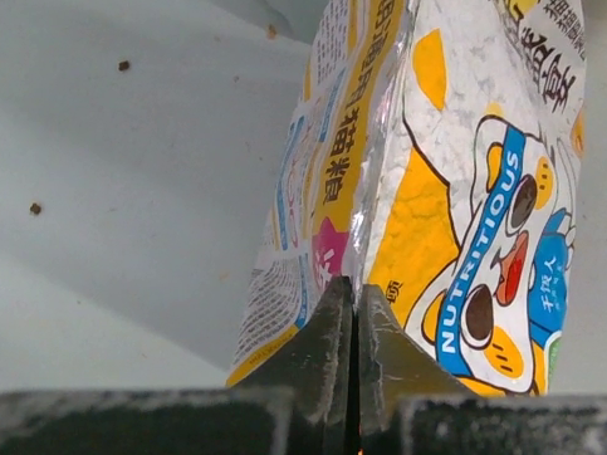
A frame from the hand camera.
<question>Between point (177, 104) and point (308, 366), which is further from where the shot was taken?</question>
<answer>Point (177, 104) is further away.</answer>
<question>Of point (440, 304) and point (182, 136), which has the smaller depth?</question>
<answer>It looks like point (440, 304) is nearer.</answer>
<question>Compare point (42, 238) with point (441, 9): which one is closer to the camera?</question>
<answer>Point (441, 9) is closer.</answer>
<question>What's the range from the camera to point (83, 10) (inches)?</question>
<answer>Looks like 19.1 inches.</answer>
